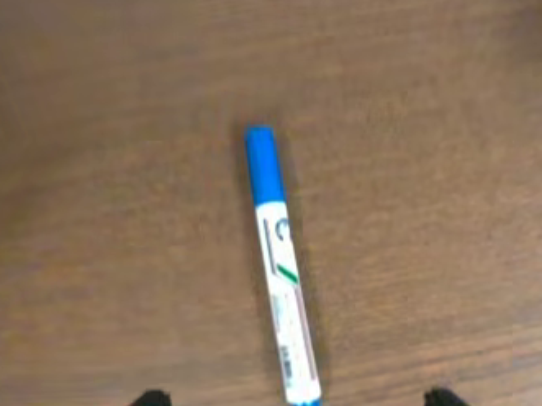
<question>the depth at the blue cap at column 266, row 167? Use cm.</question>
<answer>It's about 26cm away.</answer>
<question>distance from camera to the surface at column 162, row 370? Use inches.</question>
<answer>Somewhere near 11in.</answer>
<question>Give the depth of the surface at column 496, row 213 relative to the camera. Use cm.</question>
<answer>Close to 25cm.</answer>
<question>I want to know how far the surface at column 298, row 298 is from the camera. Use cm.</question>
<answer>Close to 25cm.</answer>
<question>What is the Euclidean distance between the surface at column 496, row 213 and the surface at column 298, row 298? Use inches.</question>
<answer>~4in</answer>
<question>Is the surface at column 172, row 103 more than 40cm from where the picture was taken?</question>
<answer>no</answer>
